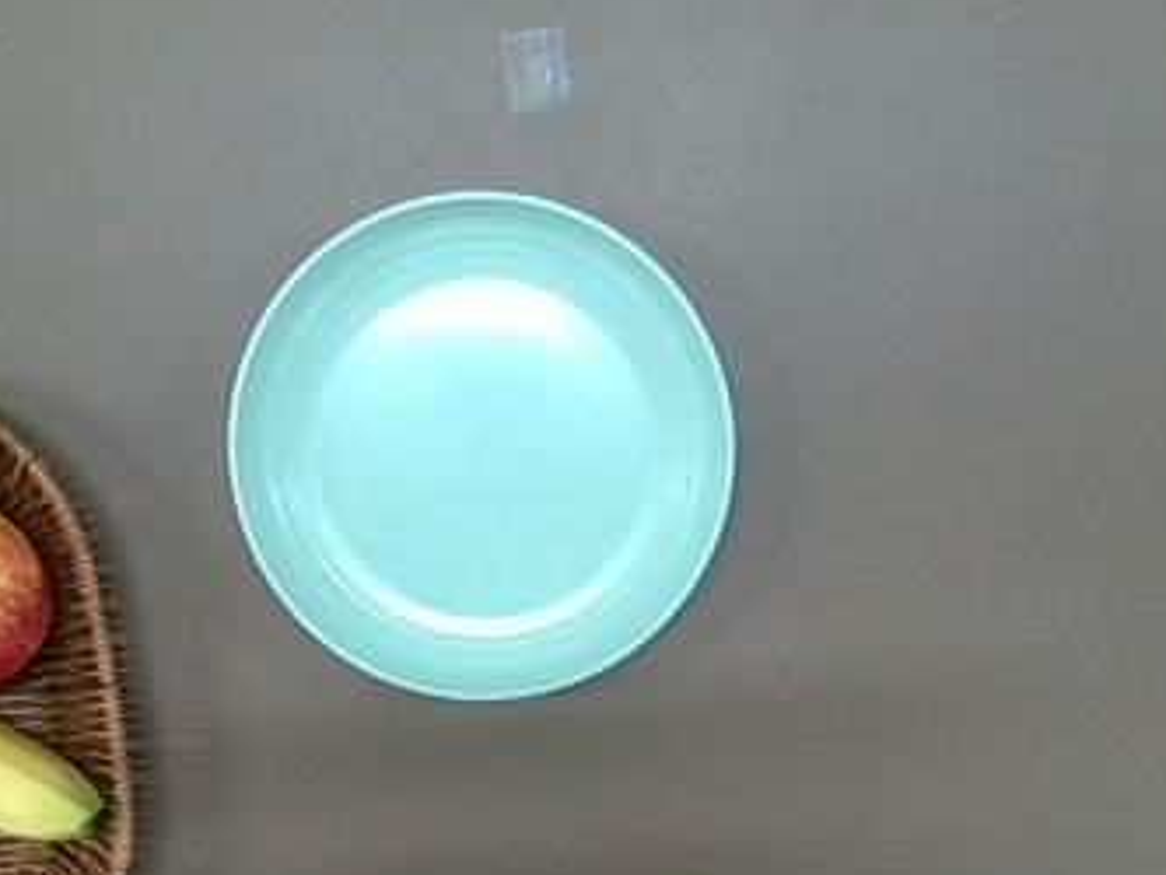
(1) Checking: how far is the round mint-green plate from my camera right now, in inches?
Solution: 21.7
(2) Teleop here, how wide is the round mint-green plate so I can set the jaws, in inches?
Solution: 7.8
